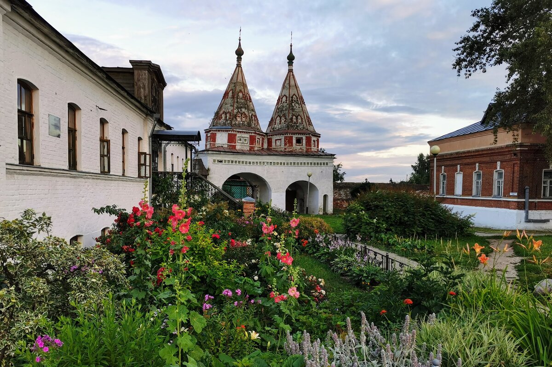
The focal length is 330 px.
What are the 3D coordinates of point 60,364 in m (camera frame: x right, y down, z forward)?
(-1.50, 1.26, 2.29)

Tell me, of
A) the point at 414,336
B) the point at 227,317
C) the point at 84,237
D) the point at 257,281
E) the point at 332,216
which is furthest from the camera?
the point at 332,216

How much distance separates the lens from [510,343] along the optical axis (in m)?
2.70

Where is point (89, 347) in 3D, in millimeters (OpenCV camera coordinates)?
(-1298, 1139, 2297)

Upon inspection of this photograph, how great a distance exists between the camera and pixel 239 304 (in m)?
4.02

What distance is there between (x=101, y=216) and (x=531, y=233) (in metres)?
18.2

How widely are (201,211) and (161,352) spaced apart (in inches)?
300

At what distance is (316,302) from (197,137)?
33.6 ft

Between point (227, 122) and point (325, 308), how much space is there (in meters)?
22.5

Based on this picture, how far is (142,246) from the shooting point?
3.94 meters

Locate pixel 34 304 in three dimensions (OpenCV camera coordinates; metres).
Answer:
(-2.14, 1.07, 2.92)

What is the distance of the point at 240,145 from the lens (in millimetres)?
25641

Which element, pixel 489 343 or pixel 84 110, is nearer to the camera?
pixel 489 343

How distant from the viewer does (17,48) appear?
203 inches

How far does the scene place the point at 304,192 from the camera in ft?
94.2

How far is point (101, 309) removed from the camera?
3.19 meters

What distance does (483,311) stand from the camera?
3586 millimetres

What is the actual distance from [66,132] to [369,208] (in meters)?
10.0

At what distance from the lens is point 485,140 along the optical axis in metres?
18.6

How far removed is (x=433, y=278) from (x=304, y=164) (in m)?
21.5

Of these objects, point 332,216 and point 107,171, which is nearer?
point 107,171

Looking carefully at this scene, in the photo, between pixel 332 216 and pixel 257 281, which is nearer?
pixel 257 281

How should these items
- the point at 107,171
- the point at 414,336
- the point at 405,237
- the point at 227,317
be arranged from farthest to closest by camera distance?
the point at 405,237 > the point at 107,171 > the point at 227,317 > the point at 414,336
